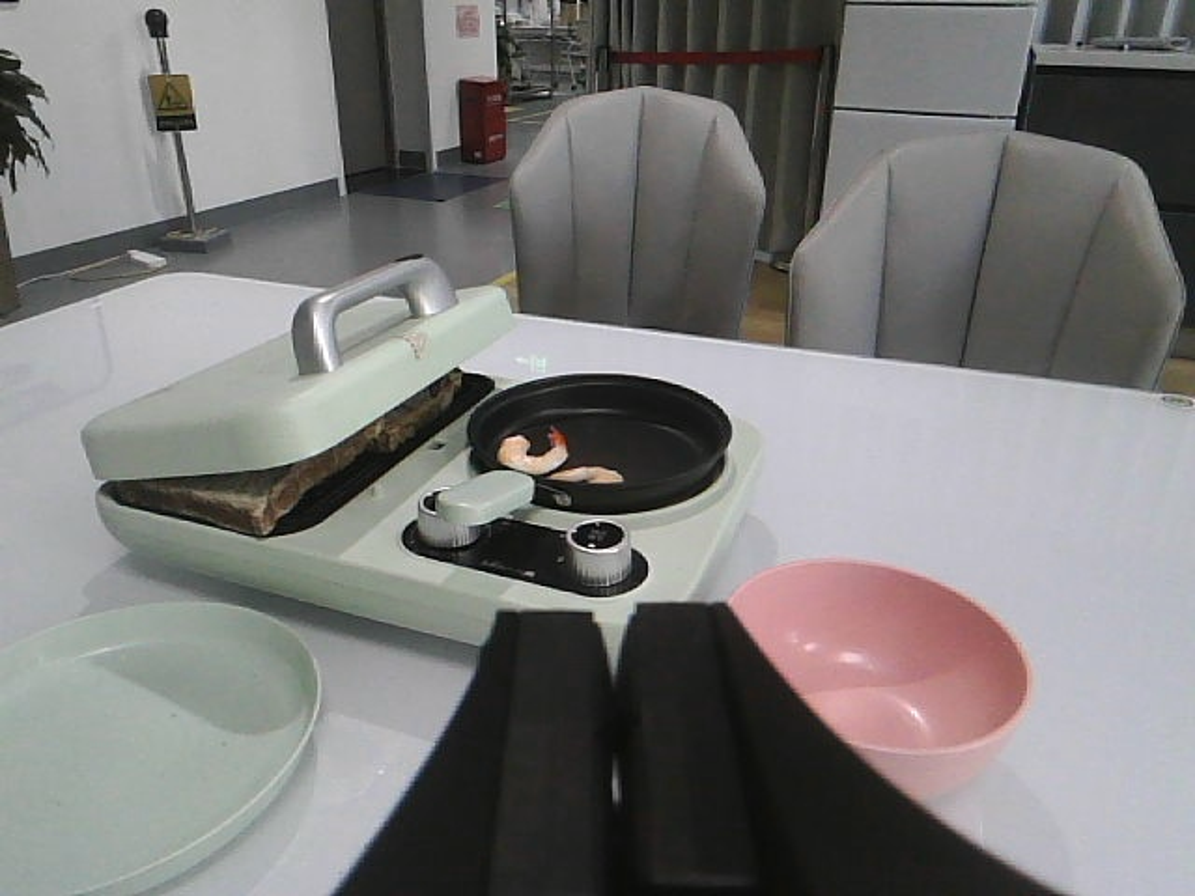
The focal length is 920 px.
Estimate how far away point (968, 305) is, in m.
1.282
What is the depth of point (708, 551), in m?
0.474
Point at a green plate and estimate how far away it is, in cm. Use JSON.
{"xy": [159, 719], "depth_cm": 43.4}
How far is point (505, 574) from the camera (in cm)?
45.0
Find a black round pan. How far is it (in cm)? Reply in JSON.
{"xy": [654, 430], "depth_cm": 61.3}
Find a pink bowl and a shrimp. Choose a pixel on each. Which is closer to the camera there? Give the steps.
Pink bowl: pixel (902, 663), depth ≈ 43.9 cm
Shrimp: pixel (512, 452), depth ≈ 56.0 cm
Compare the depths: 43.9 < 56.0
Closer: pink bowl
